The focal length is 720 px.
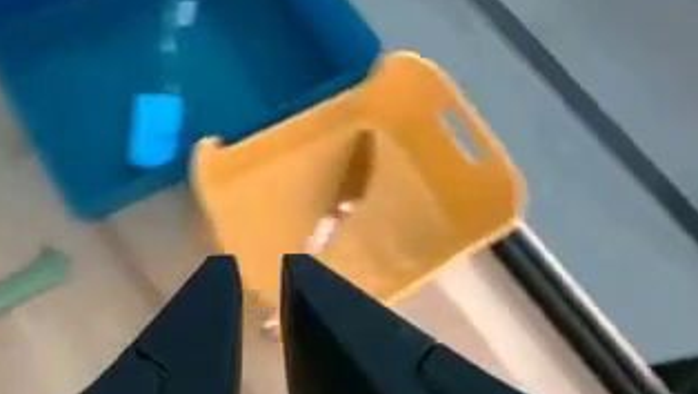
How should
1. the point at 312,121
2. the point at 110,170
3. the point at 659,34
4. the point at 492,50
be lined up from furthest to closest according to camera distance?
the point at 659,34 → the point at 492,50 → the point at 312,121 → the point at 110,170

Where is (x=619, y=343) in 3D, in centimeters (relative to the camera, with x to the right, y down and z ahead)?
(18.9, 10.5, 57.3)

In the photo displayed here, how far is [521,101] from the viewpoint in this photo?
1831 mm

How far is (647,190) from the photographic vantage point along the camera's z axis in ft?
6.100

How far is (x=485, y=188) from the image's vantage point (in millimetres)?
532

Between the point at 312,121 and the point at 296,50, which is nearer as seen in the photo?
the point at 312,121

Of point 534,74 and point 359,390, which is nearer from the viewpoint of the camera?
point 359,390

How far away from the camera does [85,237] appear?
0.464 m

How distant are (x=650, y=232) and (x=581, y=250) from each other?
0.200m

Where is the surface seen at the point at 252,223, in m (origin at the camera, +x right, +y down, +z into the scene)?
(-0.070, 0.019, 0.513)

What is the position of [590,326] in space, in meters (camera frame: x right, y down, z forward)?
(0.169, 0.092, 0.571)

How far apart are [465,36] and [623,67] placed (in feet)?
1.434

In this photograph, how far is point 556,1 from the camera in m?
2.018

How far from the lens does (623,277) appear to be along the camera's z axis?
1728mm

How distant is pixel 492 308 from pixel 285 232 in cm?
16.2

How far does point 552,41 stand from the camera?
1954 millimetres

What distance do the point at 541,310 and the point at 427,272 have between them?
5.27 inches

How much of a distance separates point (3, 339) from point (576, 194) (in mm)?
1534

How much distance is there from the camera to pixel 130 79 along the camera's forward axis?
522 mm

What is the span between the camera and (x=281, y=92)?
0.565 metres

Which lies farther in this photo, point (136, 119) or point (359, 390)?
point (136, 119)

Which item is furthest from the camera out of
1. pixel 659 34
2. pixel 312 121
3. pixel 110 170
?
pixel 659 34

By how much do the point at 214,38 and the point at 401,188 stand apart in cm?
18.5
